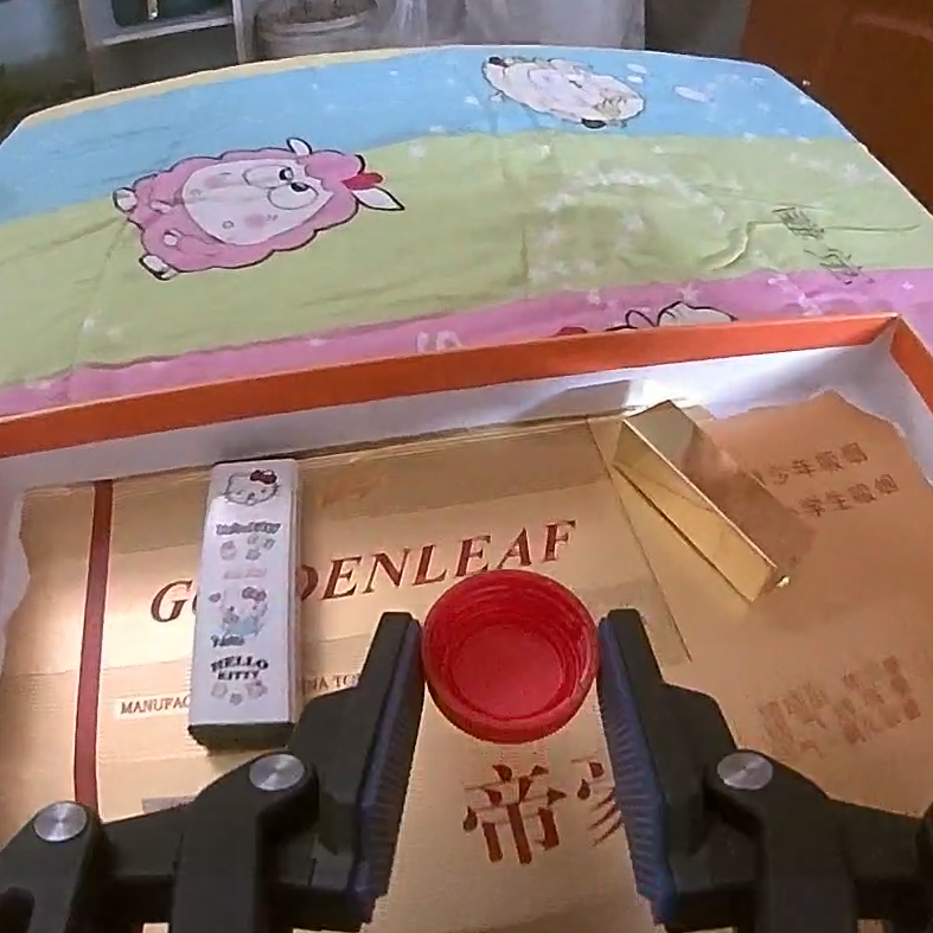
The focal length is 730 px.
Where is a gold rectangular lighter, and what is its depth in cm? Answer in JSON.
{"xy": [669, 458], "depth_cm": 19.2}
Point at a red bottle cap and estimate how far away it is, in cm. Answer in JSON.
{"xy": [510, 645], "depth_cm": 12.6}
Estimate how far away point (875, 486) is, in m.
0.21
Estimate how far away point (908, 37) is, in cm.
57.9
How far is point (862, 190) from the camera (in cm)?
35.6
